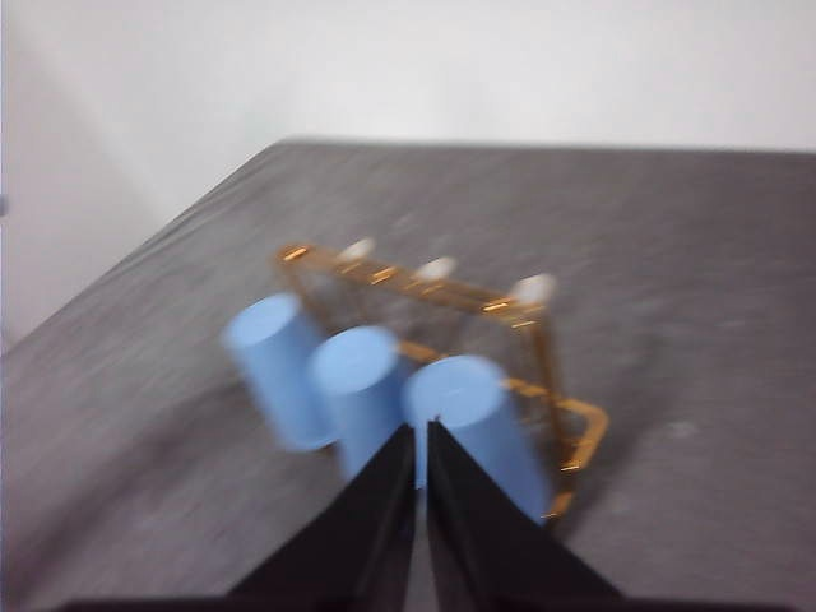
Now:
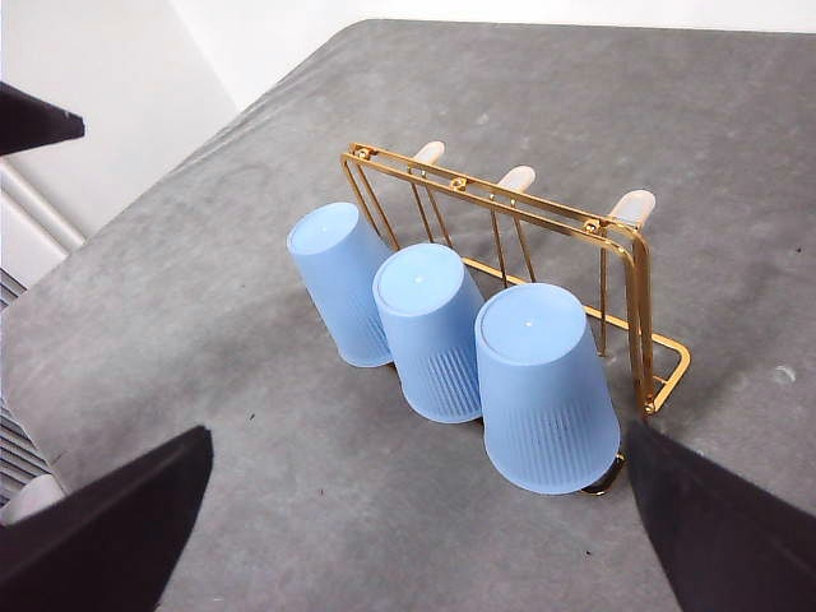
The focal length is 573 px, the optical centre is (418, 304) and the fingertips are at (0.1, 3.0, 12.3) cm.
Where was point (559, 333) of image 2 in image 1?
[482, 396]
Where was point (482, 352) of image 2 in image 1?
[415, 417]
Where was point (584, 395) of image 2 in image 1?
[510, 456]
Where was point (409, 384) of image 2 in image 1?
[354, 455]
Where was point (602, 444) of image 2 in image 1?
[530, 503]
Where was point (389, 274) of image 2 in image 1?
[326, 356]
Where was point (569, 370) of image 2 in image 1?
[493, 431]
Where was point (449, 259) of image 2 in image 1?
[381, 339]
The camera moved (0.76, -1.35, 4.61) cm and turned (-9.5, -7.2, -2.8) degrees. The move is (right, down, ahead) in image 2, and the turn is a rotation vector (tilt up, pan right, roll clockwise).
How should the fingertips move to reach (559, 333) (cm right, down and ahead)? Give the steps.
Match in image 1: (482, 396)
Lens distortion: small
Without the rotation = (482, 396) rotated by (9.5, 7.2, 2.8) degrees = (553, 306)
Parallax in y = 306 - 333 = -27 px
Pixels from centre = 306 - 304 = 2 px
Depth = (focal length · move down - pixels from centre · move ahead) / parallax = (573 · (-1.35) - 2 · 4.61) / (-27) = (-773.55 - 9.22) / (-27) = -782.77 / (-27) = 29.0 cm
Right of the camera = (x - centre x) · depth / focal length = (559 - 418) · 29.0 / 573 = 7.1 cm
Down from the camera = (y - centre y) · depth / focal length = (333 - 304) · 29.0 / 573 = 1.5 cm
From the fingertips = (right, down, depth) - fingertips = (7.1, 1.5, 29.0) - (0.1, 3.0, 12.3) = (7.0, -1.5, 16.7) cm
Between the fingers? no
